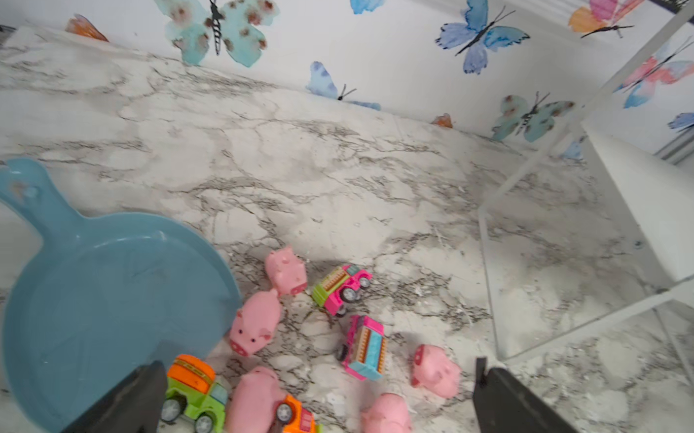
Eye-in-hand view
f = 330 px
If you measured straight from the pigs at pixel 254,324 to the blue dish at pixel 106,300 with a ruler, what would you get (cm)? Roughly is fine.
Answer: About 11 cm
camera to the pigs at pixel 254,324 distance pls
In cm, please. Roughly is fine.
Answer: About 25 cm
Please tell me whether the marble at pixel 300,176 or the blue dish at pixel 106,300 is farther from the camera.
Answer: The marble
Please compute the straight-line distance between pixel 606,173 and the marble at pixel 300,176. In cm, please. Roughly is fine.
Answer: About 29 cm
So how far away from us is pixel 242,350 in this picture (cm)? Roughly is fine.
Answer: About 25 cm
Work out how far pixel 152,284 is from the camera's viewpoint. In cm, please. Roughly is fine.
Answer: About 25 cm
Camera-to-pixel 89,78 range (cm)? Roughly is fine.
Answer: About 34 cm
